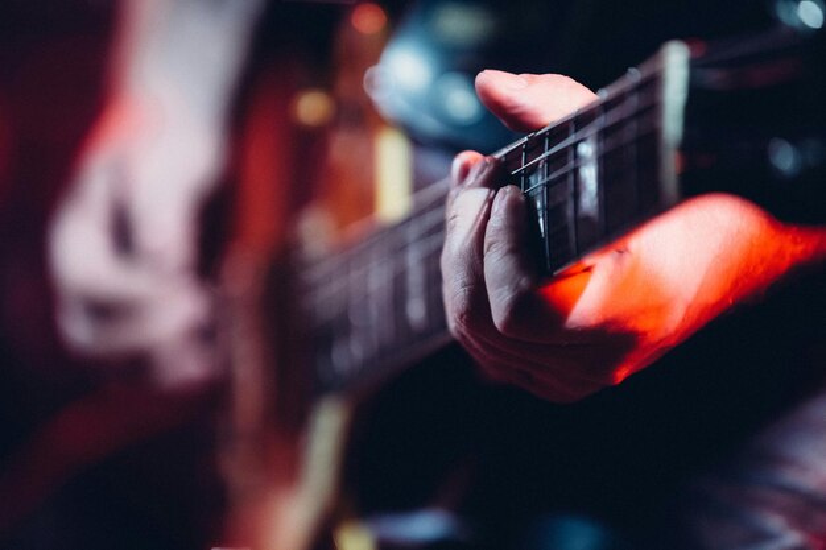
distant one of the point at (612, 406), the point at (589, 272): point at (612, 406)
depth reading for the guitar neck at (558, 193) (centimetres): 74.0
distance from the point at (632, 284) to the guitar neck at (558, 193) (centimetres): 7.4
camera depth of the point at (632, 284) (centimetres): 73.2
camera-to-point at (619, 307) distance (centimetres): 72.8
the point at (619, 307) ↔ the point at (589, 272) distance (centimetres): 3.0
